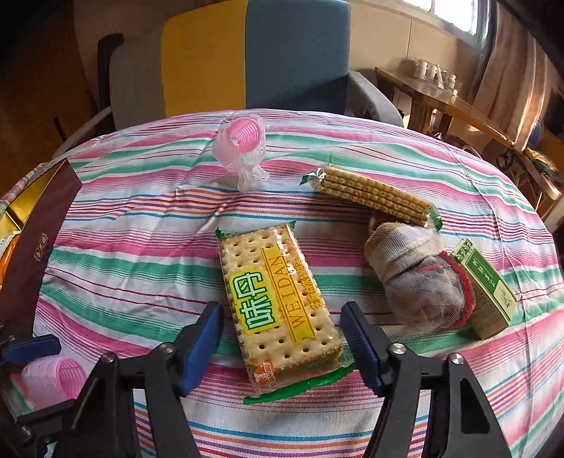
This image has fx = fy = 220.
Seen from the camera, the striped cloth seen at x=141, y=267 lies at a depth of 5.4 inches.
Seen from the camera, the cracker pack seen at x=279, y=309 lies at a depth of 4.1 inches.
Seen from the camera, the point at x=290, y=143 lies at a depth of 8.6 inches.
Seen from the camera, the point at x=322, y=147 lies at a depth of 8.4 inches.
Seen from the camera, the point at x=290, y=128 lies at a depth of 9.5 inches.
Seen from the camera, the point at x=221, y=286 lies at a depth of 5.1 inches.
